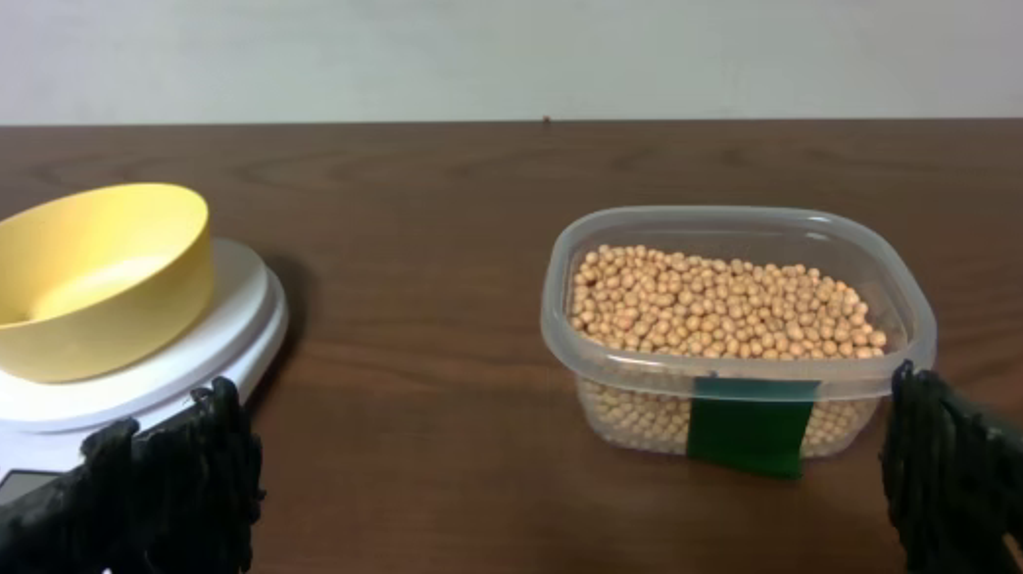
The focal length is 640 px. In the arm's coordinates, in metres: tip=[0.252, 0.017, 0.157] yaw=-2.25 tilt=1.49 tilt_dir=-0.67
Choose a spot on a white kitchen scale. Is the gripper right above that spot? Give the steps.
White kitchen scale: at (16, 424)
Where the gripper would land: below the image
Error right in the image ≈ -0.254 m
Error up in the image ≈ 0.137 m
Image right, in the arm's axes = (cos(yaw), sin(yaw)) = (cos(-2.25), sin(-2.25)) = (-0.628, -0.778)
Image up, in the arm's axes = (-sin(yaw), cos(yaw)) = (0.778, -0.628)
Move = error right × image right + error up × image up = -0.254 × (-0.628, -0.778) + 0.137 × (0.778, -0.628) = (0.266, 0.112) m
Goal = tip + move = (0.252, 0.017) + (0.266, 0.112) = (0.518, 0.129) m
Distance to move = √(0.266² + 0.112²) = 0.289 m
Lined up (within 0.02 m)? 0.289 ≥ 0.02, so no
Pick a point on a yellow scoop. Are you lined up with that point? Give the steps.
Yellow scoop: at (77, 287)
Where the gripper would land: below the image
Error right in the image ≈ -0.268 m
Error up in the image ≈ 0.213 m
Image right, in the arm's axes = (cos(yaw), sin(yaw)) = (cos(-2.25), sin(-2.25)) = (-0.628, -0.778)
Image up, in the arm's axes = (-sin(yaw), cos(yaw)) = (0.778, -0.628)
Move = error right × image right + error up × image up = -0.268 × (-0.628, -0.778) + 0.213 × (0.778, -0.628) = (0.334, 0.075) m
Goal = tip + move = (0.252, 0.017) + (0.334, 0.075) = (0.586, 0.092) m
Distance to move = √(0.334² + 0.075²) = 0.342 m
Lined up (within 0.02 m)? 0.342 ≥ 0.02, so no
